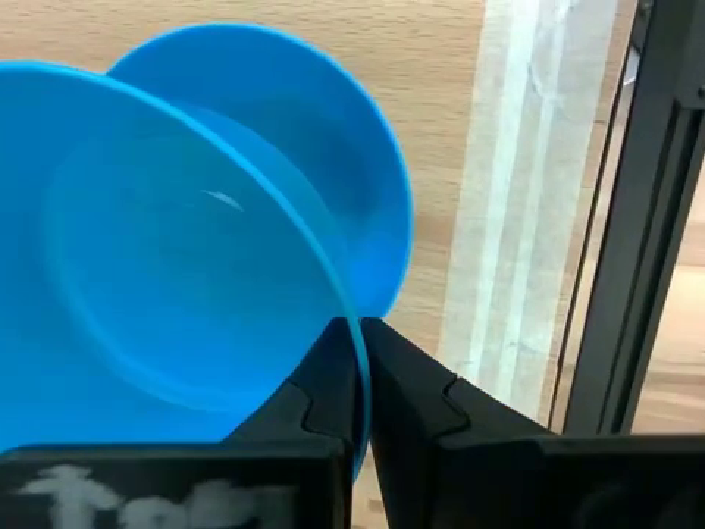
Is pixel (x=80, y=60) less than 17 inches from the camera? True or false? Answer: True.
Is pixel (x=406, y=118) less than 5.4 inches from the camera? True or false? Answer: False.
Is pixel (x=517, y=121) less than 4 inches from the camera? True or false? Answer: False.
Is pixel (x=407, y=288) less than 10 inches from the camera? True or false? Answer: True.
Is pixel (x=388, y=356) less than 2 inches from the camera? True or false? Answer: False.
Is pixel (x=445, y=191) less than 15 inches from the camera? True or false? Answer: True.
